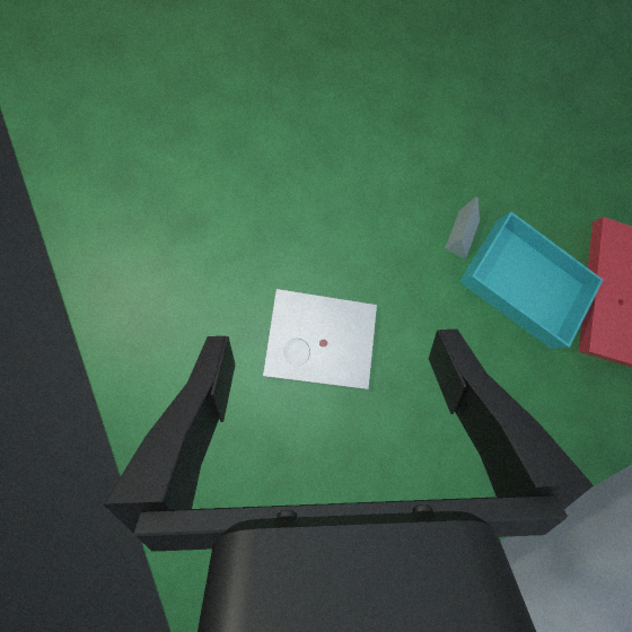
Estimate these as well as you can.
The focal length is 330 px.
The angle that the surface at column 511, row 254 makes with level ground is 0 degrees.
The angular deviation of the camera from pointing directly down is 12 degrees.
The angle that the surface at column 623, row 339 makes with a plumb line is 90 degrees.
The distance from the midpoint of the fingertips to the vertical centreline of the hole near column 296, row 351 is 1.1cm.
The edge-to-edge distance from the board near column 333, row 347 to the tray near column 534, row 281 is 13.6cm.
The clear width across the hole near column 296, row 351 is 3.5cm.
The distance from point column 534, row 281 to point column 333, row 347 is 32.7cm.
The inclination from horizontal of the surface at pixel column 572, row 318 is 89 degrees.
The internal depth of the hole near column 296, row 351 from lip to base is 1.0cm.
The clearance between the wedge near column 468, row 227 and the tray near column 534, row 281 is 0.9cm.
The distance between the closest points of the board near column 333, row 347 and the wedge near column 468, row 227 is 14.1cm.
